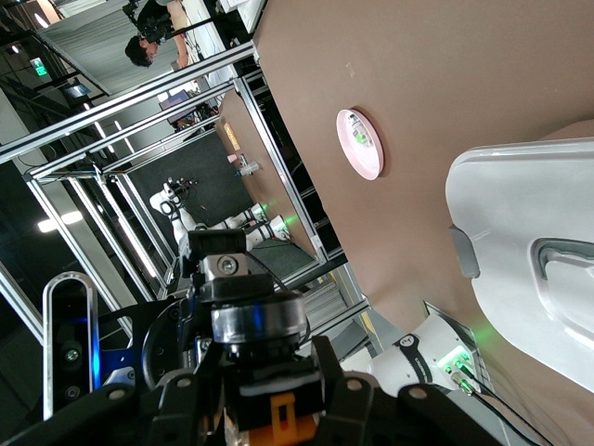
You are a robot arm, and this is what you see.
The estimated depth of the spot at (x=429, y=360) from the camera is eighty-eight centimetres.
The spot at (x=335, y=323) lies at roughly one hundred fifty-eight centimetres from the camera.
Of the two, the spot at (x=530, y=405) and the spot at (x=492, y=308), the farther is the spot at (x=530, y=405).
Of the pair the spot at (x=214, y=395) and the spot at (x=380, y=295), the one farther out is the spot at (x=380, y=295).
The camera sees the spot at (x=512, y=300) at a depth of thirty-seven centimetres.
